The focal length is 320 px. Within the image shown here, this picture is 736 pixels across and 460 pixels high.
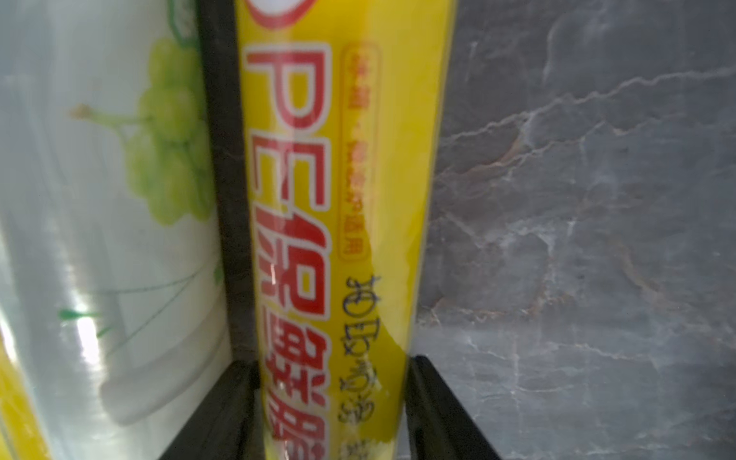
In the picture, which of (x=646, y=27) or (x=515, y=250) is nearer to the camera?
(x=646, y=27)

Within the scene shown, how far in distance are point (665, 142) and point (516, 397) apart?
0.088 meters

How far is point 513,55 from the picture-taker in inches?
3.28

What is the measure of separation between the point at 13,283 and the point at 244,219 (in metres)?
0.053

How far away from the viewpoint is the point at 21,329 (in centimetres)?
5.8

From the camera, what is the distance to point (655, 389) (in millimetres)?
127

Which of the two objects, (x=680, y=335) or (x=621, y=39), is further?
(x=680, y=335)

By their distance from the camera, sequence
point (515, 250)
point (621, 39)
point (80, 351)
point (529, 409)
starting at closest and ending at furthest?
point (80, 351) → point (621, 39) → point (515, 250) → point (529, 409)

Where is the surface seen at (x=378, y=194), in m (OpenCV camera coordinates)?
(0.001, -0.007, 0.063)

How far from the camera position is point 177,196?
0.064m

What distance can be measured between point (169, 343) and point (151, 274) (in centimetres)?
1.8

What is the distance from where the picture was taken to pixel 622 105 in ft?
0.293

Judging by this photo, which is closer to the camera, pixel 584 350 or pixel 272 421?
pixel 272 421

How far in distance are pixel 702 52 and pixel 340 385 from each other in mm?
112

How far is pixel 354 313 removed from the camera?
2.79 inches

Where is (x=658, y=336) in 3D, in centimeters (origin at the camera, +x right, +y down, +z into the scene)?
(9.0, 3.0, 11.8)

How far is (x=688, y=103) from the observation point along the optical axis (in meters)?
0.089

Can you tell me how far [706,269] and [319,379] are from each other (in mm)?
115

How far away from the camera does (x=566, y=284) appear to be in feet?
0.362

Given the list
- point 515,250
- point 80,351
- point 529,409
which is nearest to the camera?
point 80,351

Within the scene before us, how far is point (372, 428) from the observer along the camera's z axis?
8.6 centimetres

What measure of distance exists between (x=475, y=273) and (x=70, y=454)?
0.386ft

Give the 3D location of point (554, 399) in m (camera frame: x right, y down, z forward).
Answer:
(0.064, 0.055, 0.129)
